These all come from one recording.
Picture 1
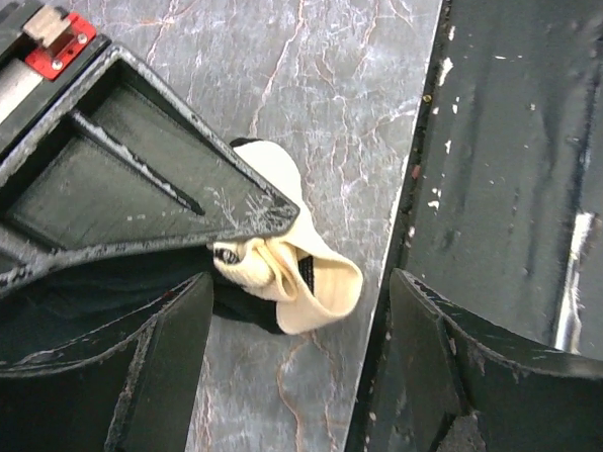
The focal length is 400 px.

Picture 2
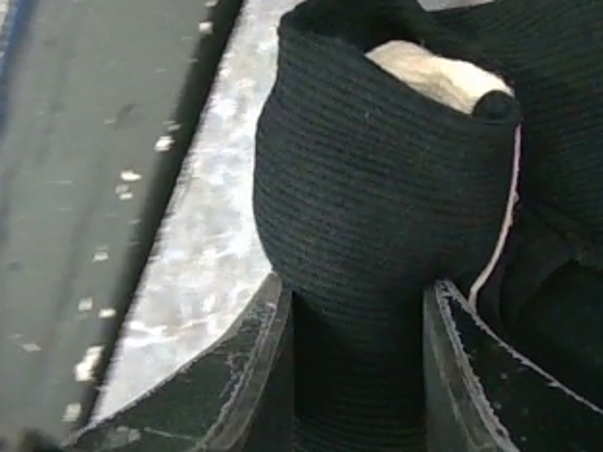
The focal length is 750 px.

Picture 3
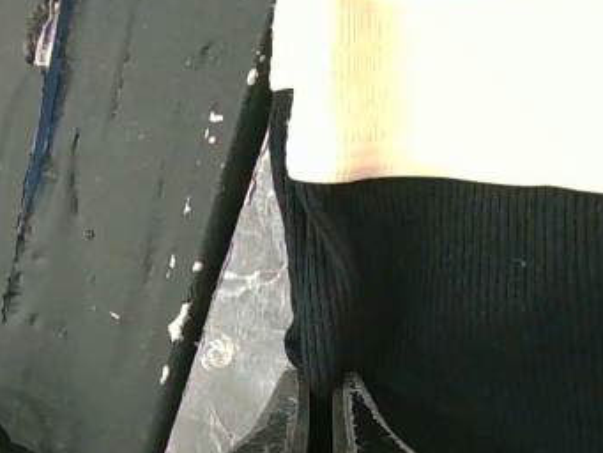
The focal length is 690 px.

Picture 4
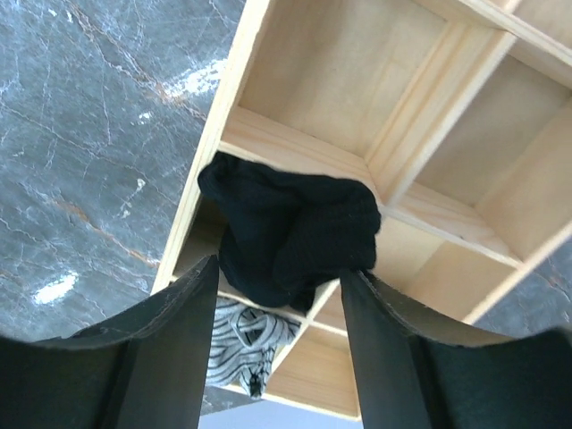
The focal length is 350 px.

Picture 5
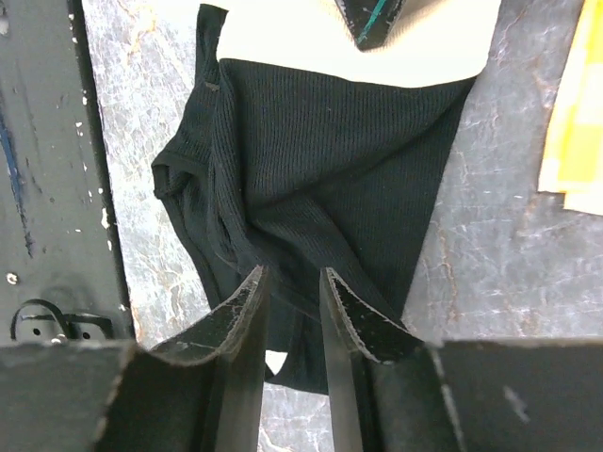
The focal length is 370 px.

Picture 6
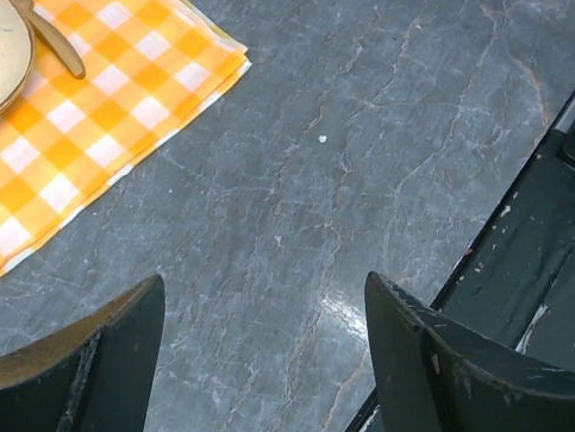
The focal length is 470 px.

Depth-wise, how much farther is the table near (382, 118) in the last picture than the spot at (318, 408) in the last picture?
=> 8.7 centimeters.
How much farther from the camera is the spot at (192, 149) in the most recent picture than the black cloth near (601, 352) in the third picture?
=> 26.3 centimeters.
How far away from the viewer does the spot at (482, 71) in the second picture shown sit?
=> 12.7 centimeters.
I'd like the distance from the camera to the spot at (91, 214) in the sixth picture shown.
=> 36.7 centimeters.
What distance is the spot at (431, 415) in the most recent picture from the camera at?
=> 8.8 centimeters.
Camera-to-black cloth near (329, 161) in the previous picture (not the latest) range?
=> 18.1 centimeters.
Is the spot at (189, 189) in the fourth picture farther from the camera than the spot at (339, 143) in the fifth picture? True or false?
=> False.
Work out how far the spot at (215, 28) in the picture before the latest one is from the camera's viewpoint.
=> 18.9 centimeters.
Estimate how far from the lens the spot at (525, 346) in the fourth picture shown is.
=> 4.0 centimeters.
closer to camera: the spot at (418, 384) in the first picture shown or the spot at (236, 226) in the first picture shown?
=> The spot at (418, 384) in the first picture shown.
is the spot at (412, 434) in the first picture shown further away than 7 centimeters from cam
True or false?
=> True.
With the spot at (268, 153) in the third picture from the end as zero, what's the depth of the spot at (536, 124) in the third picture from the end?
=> 3.2 centimeters.
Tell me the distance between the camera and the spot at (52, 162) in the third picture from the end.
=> 19.6 centimeters.
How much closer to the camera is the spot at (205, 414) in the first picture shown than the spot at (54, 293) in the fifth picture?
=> 8.2 centimeters.
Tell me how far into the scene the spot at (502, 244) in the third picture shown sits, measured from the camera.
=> 13.4 centimeters.
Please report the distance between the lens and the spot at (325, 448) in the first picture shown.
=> 16.0 centimeters.
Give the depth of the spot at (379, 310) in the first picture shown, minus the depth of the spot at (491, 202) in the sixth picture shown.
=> -23.0 centimeters.
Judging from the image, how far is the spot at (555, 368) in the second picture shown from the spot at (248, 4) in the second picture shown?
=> 10.8 centimeters.
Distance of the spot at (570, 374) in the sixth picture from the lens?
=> 7.6 centimeters.
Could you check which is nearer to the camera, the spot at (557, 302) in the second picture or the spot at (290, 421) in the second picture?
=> The spot at (290, 421) in the second picture.
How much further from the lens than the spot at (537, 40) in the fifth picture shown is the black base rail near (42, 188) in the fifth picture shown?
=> 6.5 centimeters.
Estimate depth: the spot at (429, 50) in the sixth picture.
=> 44.5 centimeters.
